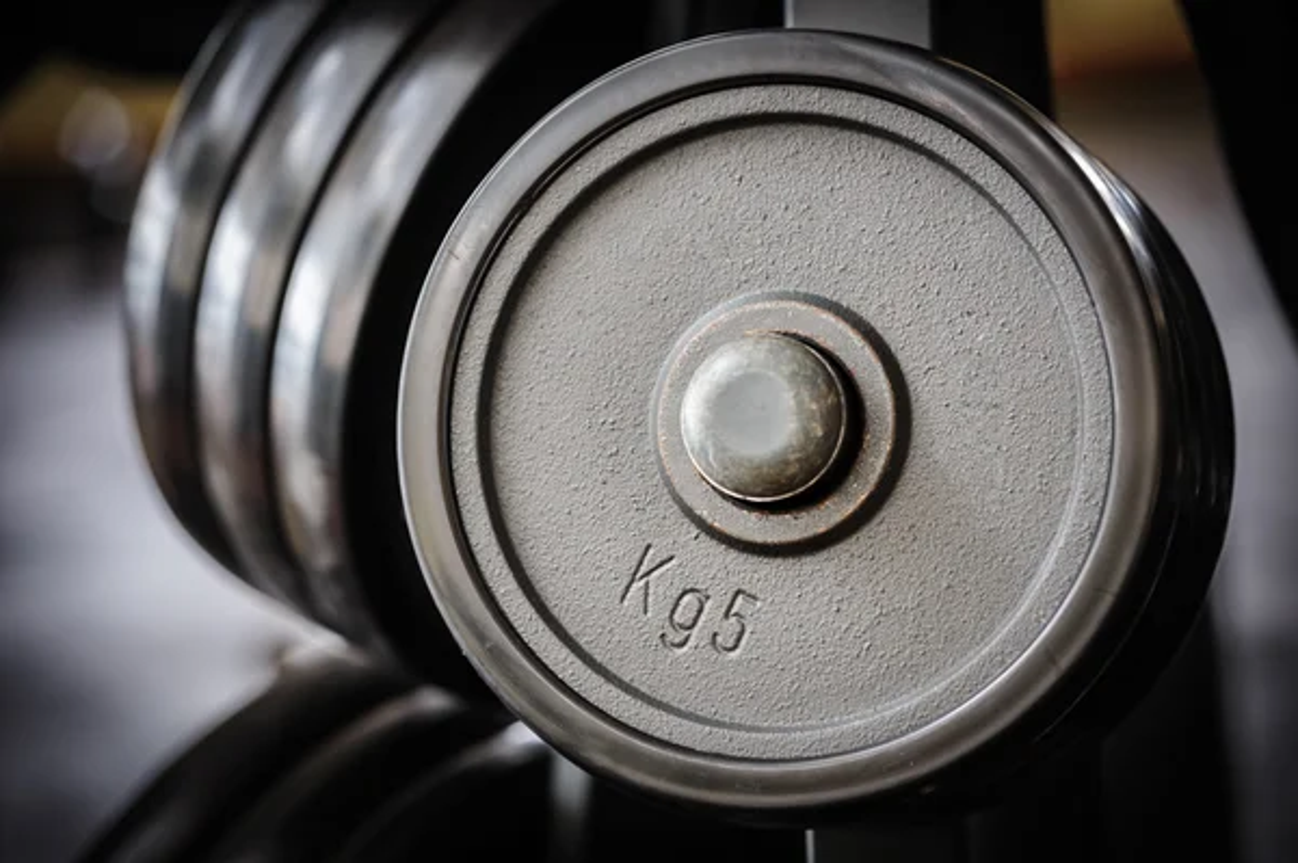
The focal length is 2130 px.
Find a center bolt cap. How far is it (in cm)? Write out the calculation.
Position in the image: (764, 418)
Opposite edges: (730, 496), (799, 340)
Span in pixels = √((799 - 730)² + (496 - 340)²) = 171 px
Real span ≈ 3.7 cm
Depth = focal length × real span / span in pixels = 2130 × 3.7 / 171 = 46.1 cm
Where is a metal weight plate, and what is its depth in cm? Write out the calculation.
Position in the image: (725, 466)
Opposite edges: (407, 375), (1225, 479)
Span in pixels = √((1225 - 407)² + (479 - 375)²) = 825 px
Real span ≈ 18.1 cm
Depth = focal length × real span / span in pixels = 2130 × 18.1 / 825 = 46.7 cm
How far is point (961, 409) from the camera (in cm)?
45.8
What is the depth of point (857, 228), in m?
0.467
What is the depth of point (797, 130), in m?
0.474
